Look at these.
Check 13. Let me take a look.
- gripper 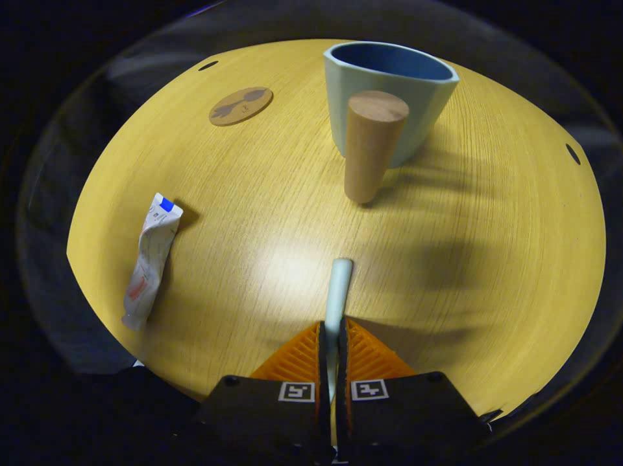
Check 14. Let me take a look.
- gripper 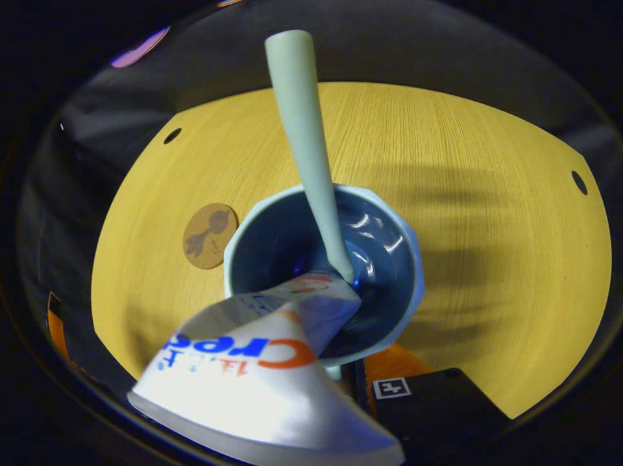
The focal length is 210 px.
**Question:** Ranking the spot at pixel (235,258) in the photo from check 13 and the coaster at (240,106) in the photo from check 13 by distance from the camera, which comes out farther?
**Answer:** It would be the coaster at (240,106) in the photo from check 13.

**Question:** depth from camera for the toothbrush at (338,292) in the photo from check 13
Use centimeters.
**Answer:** Roughly 13.5 centimeters.

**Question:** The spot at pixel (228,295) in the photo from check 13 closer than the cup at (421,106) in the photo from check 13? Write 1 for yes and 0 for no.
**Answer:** 0

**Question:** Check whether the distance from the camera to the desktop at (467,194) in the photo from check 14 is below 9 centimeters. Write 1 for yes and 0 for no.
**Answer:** 0

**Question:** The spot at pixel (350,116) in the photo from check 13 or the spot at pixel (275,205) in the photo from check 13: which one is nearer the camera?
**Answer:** Going with the spot at pixel (350,116) in the photo from check 13.

